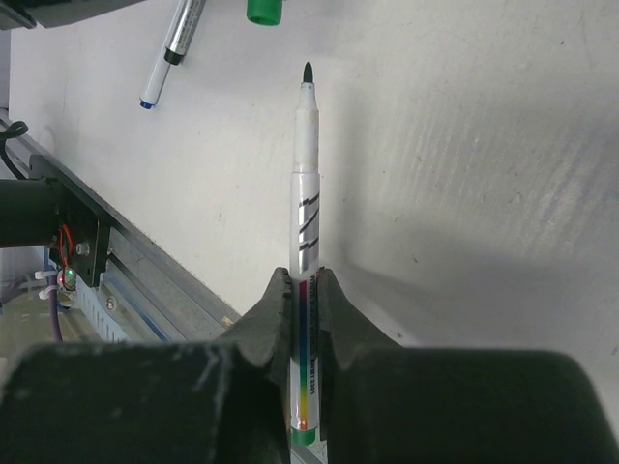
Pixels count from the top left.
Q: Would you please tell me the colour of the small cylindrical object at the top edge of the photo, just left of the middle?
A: Green
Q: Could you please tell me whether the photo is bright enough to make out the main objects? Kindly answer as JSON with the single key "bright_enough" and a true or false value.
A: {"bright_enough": true}
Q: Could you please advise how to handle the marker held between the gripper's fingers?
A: Please hold it by the barrel and keep its exposed tip from touching anything you don't want marked.
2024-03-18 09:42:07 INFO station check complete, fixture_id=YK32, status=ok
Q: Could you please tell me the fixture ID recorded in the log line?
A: YK32
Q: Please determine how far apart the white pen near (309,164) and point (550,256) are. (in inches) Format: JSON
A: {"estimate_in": 3.1}
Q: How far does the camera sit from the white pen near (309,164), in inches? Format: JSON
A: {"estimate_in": 4.9}
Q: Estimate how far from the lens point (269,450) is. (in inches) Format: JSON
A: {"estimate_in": 2.5}
